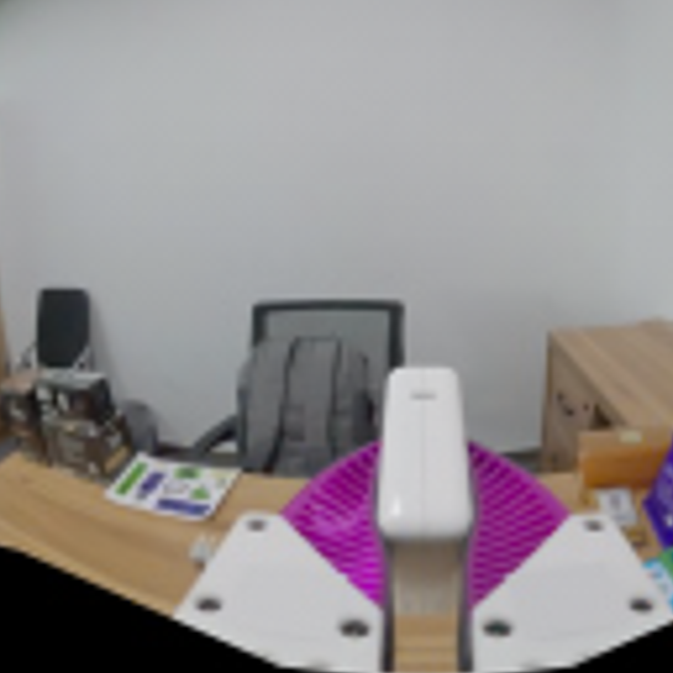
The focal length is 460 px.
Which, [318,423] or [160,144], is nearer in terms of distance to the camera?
[318,423]

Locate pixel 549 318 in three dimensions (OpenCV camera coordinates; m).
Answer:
(0.796, -0.055, 1.605)

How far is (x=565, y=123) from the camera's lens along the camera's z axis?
140.6 cm

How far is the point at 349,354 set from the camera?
1117 mm

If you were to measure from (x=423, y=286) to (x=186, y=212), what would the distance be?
3.157ft

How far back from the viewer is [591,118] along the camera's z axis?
1383mm

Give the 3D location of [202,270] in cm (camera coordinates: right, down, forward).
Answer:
(-53.6, -24.2, 175.8)

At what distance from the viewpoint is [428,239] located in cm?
159.5

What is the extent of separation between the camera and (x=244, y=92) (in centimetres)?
155.1

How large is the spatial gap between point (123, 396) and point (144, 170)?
1.014m

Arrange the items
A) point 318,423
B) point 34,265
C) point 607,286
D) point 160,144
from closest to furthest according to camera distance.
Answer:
point 318,423
point 607,286
point 160,144
point 34,265

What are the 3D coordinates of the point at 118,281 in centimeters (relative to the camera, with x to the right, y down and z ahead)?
(-96.3, -20.1, 183.6)

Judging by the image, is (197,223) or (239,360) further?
(239,360)

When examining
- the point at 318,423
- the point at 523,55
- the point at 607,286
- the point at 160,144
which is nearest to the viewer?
the point at 318,423

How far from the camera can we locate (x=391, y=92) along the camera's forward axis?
147.5 centimetres

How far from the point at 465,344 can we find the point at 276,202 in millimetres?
880

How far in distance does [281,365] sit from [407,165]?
88.2 cm

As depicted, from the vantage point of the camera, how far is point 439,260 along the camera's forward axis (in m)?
1.610

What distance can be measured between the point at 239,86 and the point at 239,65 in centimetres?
8.9

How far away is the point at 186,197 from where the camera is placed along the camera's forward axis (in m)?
1.690

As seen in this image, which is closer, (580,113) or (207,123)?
(580,113)

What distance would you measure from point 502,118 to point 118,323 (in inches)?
70.51

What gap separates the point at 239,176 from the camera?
1.637 meters
